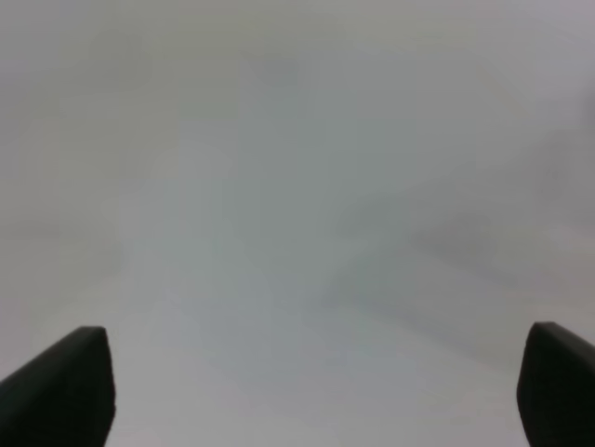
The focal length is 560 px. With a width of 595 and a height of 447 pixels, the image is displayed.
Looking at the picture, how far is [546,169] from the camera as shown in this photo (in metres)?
0.28

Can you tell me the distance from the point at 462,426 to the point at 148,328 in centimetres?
13.9

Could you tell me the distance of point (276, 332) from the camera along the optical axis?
9.63 inches

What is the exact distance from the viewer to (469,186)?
10.66 inches

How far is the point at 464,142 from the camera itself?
276mm

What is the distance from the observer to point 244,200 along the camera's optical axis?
0.849 ft

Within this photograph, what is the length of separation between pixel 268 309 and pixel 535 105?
167 mm

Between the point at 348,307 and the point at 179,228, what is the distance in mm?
83

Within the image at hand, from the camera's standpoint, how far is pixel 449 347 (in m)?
0.25

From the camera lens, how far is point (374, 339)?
248 mm

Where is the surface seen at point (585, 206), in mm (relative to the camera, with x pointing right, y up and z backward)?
(138, 7, -274)

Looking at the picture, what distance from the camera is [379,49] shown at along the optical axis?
287 millimetres

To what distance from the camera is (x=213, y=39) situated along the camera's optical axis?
0.28 meters

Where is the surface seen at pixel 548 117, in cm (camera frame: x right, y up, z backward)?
(12.6, 5.1, -28.4)

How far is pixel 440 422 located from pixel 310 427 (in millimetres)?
55

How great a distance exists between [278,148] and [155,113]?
6.0cm

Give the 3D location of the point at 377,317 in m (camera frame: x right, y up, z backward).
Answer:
(0.036, -0.043, -0.251)
